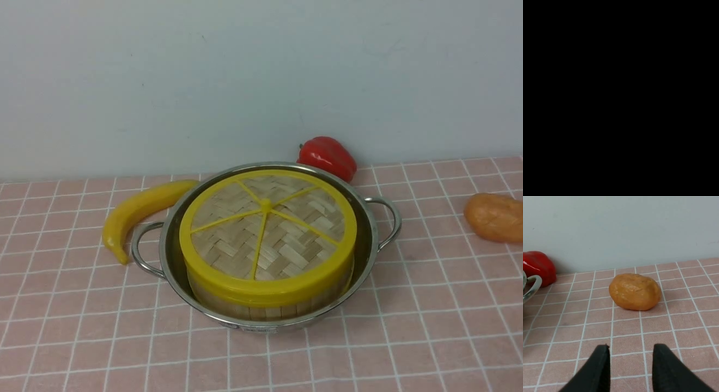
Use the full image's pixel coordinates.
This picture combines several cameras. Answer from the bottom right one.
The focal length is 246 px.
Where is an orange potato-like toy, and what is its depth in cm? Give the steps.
Location: (634, 291)
Endpoints: (608, 289), (661, 295)
Apparent size = sqrt((661 - 608)**2 + (295 - 289)**2) = 53 px
Physical size ~ 9.4 cm
Distance = focal length * physical size / apparent size = 246 * 9.4 / 53 = 43.6 cm
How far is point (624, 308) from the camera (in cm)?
44.2
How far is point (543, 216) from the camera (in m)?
0.55
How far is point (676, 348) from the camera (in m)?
0.35
